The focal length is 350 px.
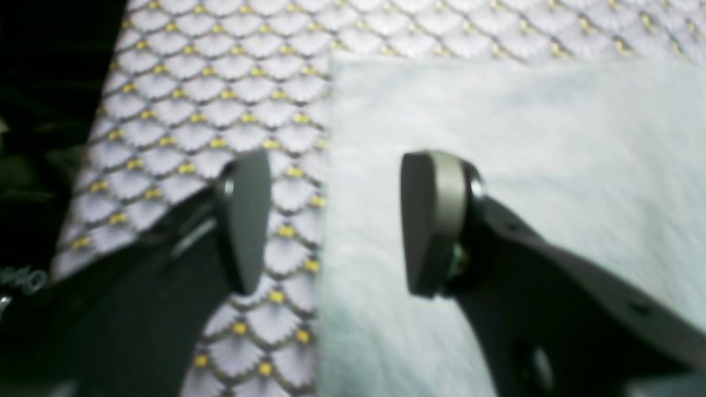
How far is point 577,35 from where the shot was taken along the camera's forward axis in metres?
0.24

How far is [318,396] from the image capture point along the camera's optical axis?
0.20 metres

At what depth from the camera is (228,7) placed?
279 mm

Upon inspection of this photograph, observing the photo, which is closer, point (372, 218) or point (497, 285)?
point (497, 285)

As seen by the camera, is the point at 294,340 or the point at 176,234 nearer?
the point at 176,234

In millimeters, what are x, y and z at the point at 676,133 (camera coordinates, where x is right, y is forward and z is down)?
(203, 226, -41)

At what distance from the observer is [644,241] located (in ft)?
0.69

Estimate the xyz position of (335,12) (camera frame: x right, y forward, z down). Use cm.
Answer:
(-1.4, 26.8, -14.3)

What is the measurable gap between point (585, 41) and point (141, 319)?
0.30m

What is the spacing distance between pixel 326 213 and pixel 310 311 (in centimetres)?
6.2

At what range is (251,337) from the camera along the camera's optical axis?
0.21 meters

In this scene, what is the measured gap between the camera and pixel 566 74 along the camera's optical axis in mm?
238

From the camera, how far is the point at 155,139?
0.25 metres

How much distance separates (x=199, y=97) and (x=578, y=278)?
26.6 cm

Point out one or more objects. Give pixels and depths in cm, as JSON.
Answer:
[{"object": "cloth", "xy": [209, 56], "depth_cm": 26.7}]

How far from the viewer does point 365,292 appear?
0.702 feet

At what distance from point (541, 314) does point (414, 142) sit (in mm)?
177
